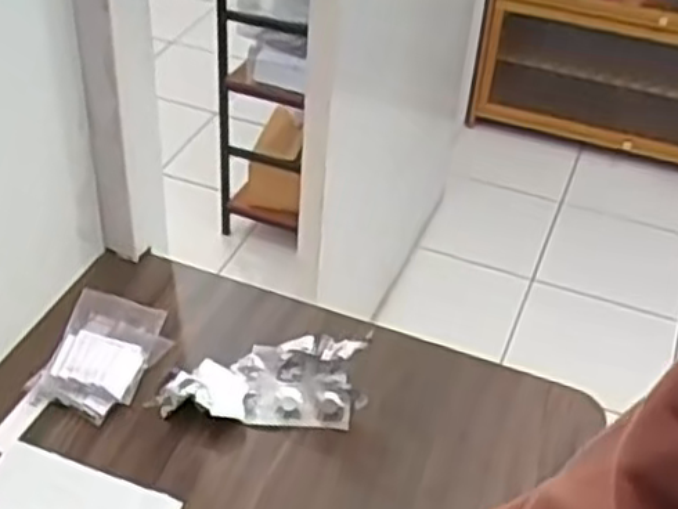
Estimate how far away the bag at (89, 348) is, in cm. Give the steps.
Edges: (163, 310), (94, 423)
Real size ~ 10.4 cm
Size in pixels = sqrt((163 - 94)**2 + (423 - 310)**2) = 132 px
Focal length ~ 920 px
Distance = focal length * real size / size in pixels = 920 * 10.4 / 132 = 72.5 cm
